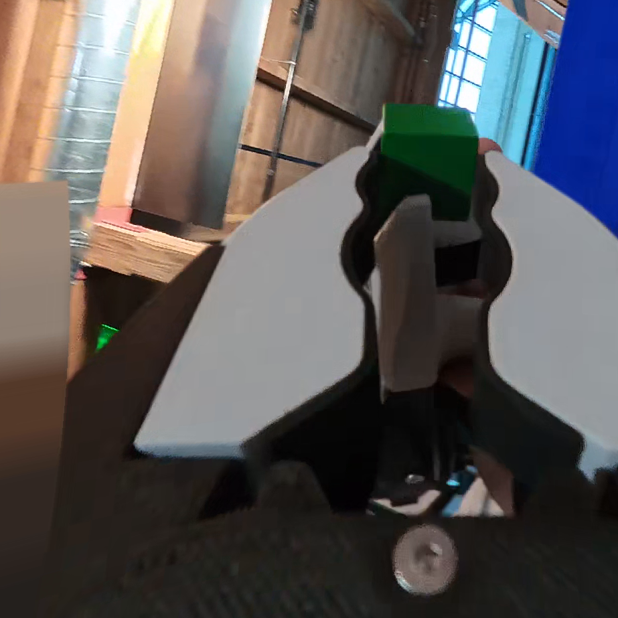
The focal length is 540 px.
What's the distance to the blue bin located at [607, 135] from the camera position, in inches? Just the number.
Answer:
14.2
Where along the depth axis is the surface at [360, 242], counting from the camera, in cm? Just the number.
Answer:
10.1
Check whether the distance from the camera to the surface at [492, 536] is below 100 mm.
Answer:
yes
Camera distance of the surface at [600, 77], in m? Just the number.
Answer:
0.352
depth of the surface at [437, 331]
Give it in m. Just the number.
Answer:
0.144
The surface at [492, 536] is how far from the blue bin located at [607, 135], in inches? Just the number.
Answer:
15.8
